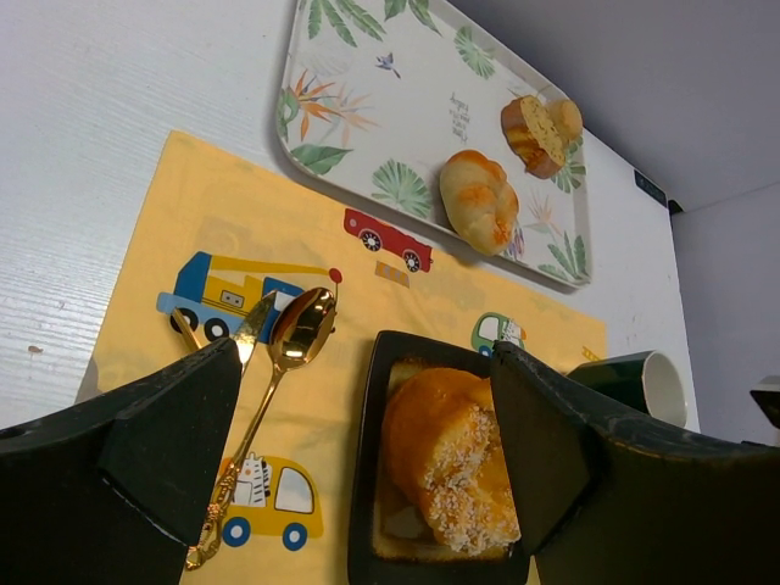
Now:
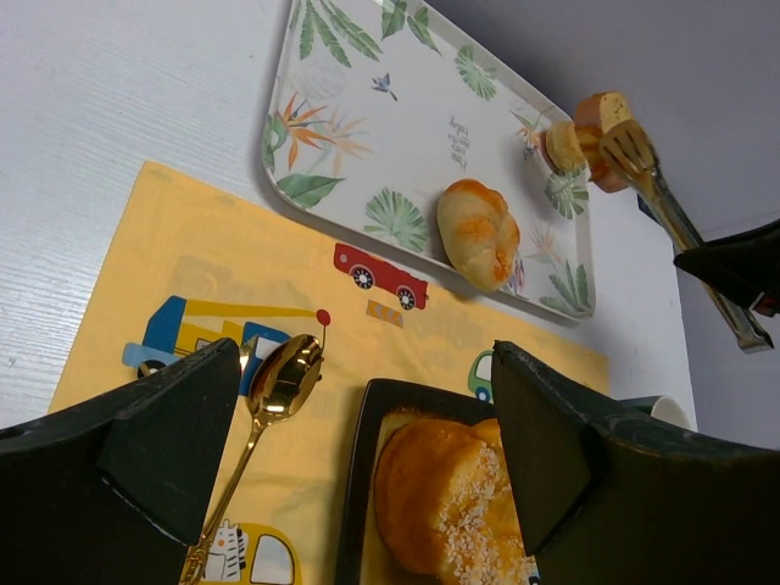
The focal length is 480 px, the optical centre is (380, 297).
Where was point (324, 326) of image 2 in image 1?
[336, 283]
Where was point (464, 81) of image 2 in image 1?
[464, 60]
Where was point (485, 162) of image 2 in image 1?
[485, 135]
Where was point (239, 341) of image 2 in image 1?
[259, 294]
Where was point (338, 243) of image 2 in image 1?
[347, 208]
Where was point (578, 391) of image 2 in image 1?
on the gripper
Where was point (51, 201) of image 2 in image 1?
[90, 165]
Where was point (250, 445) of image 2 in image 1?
[271, 389]
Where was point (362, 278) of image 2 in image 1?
[370, 241]
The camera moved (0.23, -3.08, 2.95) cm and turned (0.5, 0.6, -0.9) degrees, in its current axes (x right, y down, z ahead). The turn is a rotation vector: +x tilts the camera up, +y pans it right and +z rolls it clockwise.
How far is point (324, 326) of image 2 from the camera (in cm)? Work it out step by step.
Match in image 1: (336, 283)
Lens distortion: small
Without the rotation = (336, 283) rotated by (-0.5, -0.6, 0.9) degrees = (331, 286)
Shift in y = 286 − 326 = -40 px
Pixels from centre = 286 − 297 = -11 px
Depth = (focal length × move down − pixels from centre × move ahead) ÷ shift = (480 × (-3.08) − (-11) × 2.95) ÷ (-40) = (-1478.4 − (-32.45)) ÷ (-40) = -1445.95 ÷ (-40) = 36.1 cm
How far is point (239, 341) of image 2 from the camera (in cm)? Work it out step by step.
Match in image 1: (259, 294)
Lens distortion: small
Without the rotation = (259, 294) rotated by (-0.5, -0.6, 0.9) degrees = (254, 296)
Shift in y = 296 − 341 = -45 px
Pixels from centre = 296 − 297 = -1 px
Depth = (focal length × move down − pixels from centre × move ahead) ÷ shift = (480 × (-3.08) − (-1) × 2.95) ÷ (-45) = (-1478.4 − (-2.95)) ÷ (-45) = -1475.45 ÷ (-45) = 32.8 cm
